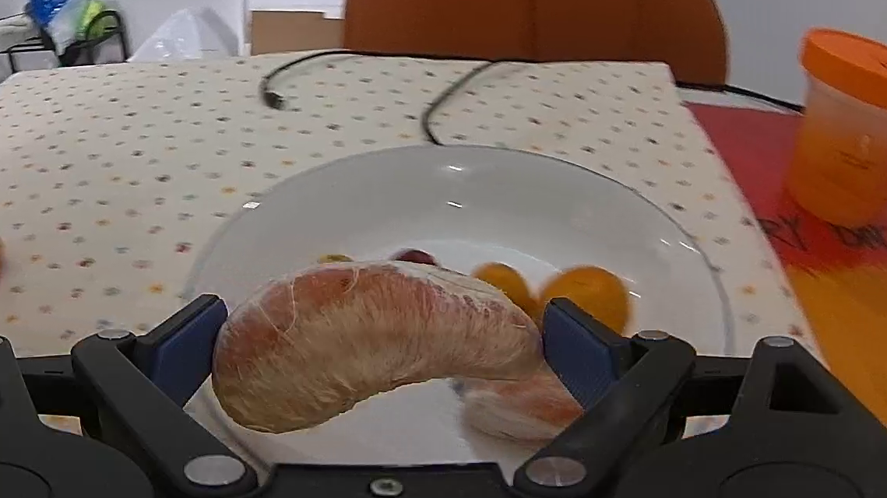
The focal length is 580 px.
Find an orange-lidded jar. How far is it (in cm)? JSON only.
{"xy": [869, 91], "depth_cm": 24.4}
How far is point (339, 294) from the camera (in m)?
0.12
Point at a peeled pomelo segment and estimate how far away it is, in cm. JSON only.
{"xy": [320, 340], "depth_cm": 11.8}
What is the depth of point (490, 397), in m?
0.18
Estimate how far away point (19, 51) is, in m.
1.84
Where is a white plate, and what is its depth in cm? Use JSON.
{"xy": [536, 214], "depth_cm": 27.8}
